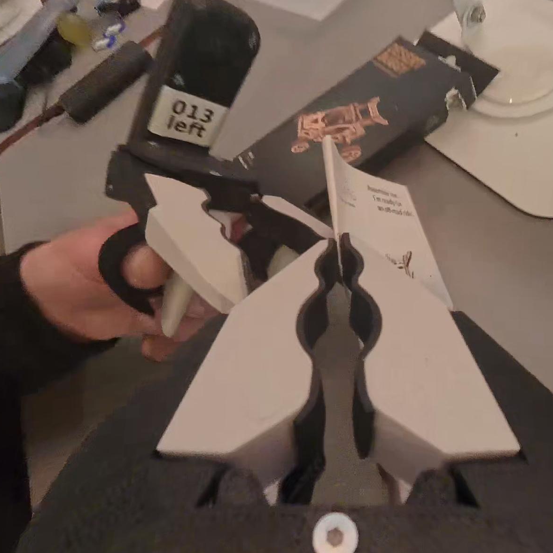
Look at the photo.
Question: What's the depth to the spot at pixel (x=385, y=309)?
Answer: 9.3 cm

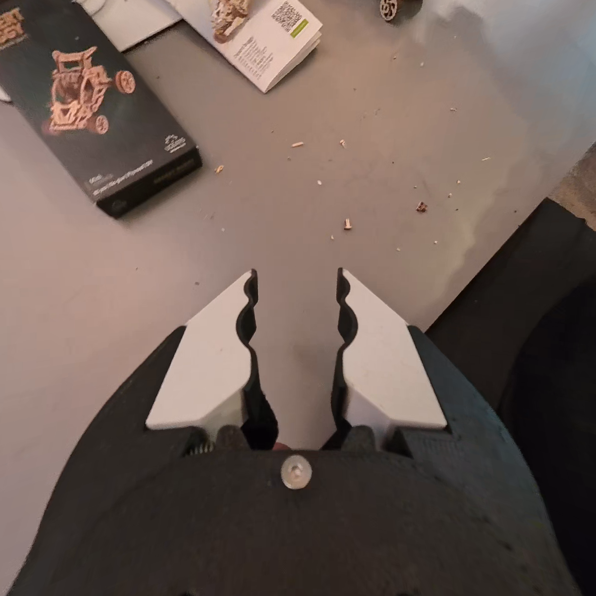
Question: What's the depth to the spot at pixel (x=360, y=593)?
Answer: 3.6 cm

